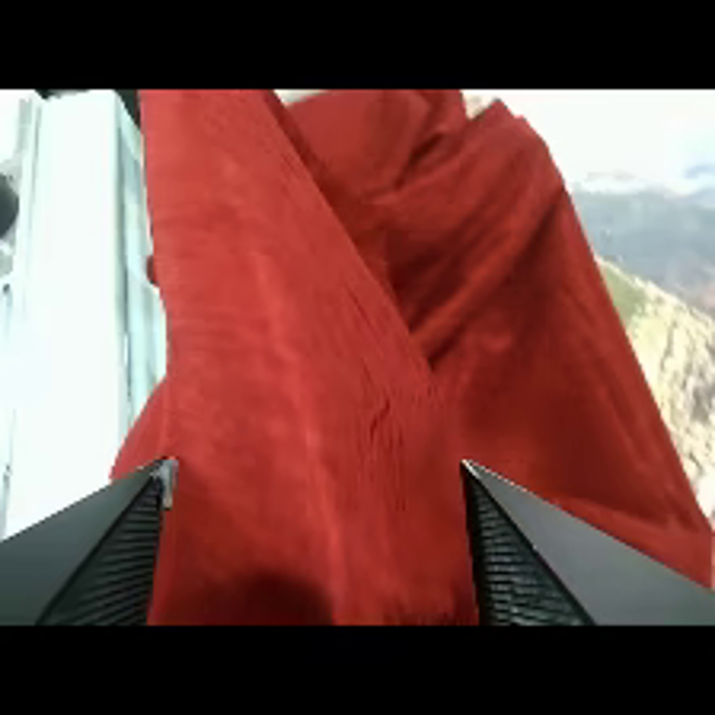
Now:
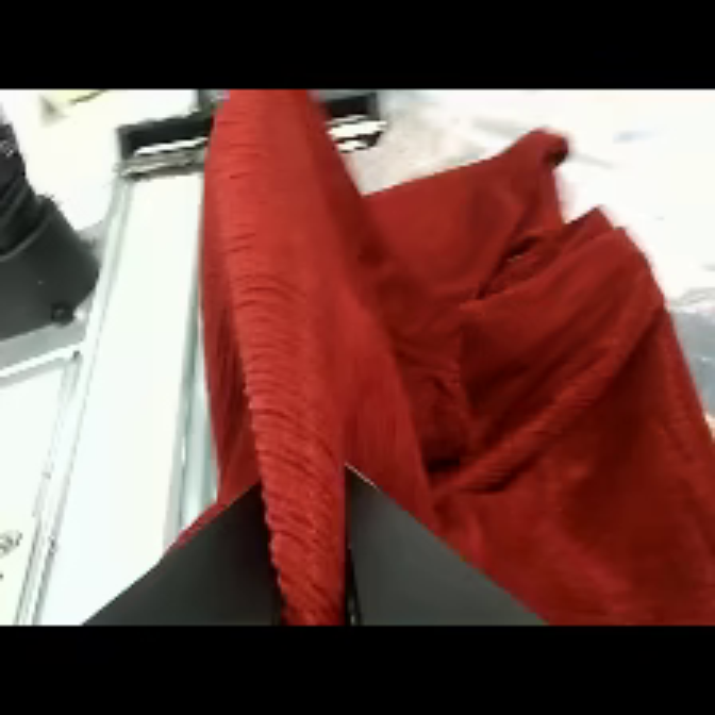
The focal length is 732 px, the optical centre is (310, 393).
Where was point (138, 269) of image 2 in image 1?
[58, 199]
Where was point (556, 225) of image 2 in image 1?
[461, 120]
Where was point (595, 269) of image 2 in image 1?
[499, 154]
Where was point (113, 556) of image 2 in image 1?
[71, 468]
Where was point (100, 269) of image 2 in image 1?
[18, 202]
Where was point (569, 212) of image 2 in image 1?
[473, 106]
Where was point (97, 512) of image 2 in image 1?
[49, 431]
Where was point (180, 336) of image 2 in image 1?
[109, 259]
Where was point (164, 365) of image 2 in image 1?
[97, 288]
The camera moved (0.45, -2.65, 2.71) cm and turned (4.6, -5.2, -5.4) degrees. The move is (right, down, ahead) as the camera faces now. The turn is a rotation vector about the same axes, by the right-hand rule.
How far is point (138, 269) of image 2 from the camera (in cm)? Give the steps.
In image 1: (58, 199)
Lens distortion: small
Corrected for the turn = (58, 199) rotated by (-4.6, 5.2, 5.4) degrees = (150, 246)
Shift in y = 246 - 269 = -23 px
Pixels from centre = 246 - 393 = -147 px
Depth = (focal length * move down - pixels from centre * move ahead) / shift = (732 * (-2.65) - (-147) * 2.71) / (-23) = (-1939.8 - (-398.37)) / (-23) = -1541.43 / (-23) = 67.0 cm
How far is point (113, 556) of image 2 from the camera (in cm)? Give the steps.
In image 1: (71, 468)
Lens distortion: small
Corrected for the turn = (71, 468) rotated by (-4.6, 5.2, 5.4) degrees = (132, 506)
Shift in y = 506 - 556 = -50 px
Pixels from centre = 506 - 393 = 113 px
Depth = (focal length * move down - pixels from centre * move ahead) / shift = (732 * (-2.65) - 113 * 2.71) / (-50) = (-1939.8 - 306.23) / (-50) = -2246.03 / (-50) = 44.9 cm
